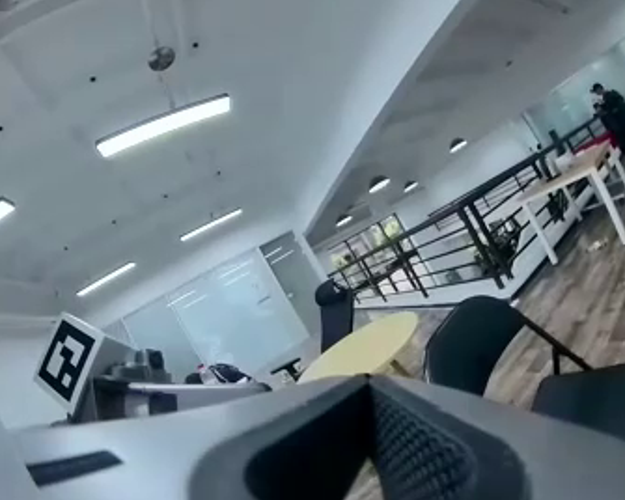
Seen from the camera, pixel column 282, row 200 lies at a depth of 6.38 metres.
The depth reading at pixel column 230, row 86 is 3.23 metres.
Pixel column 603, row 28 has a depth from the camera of 2.44 metres.
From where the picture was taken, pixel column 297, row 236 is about 6.22 metres away.
